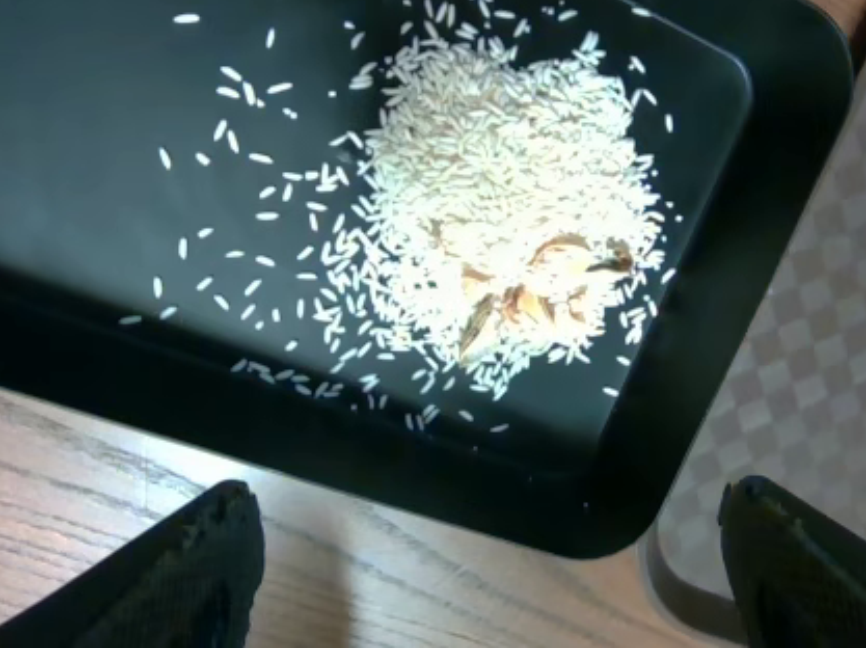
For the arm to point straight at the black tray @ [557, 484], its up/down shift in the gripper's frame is 108 millimetres down.
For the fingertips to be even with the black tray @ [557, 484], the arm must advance 120 millimetres.
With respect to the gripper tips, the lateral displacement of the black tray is 27 millimetres right.
